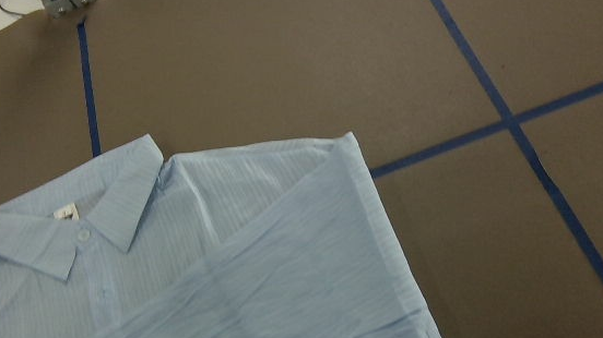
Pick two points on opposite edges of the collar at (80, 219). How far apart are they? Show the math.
Real size ≈ 17.4 cm
Edge pixels: (5, 257), (154, 183)
Size in pixels = √((154 - 5)² + (257 - 183)²) = 166 px
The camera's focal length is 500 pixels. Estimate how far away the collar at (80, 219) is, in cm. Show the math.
Distance from the camera = focal length · real size / size in pixels = 500 · 17.4 / 166 = 52.4 cm
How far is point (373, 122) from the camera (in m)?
0.488
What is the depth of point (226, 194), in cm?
49.2
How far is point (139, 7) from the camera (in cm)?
63.9
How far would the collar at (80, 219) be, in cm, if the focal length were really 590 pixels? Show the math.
Distance from the camera = focal length · real size / size in pixels = 590 · 17.4 / 166 = 61.8 cm
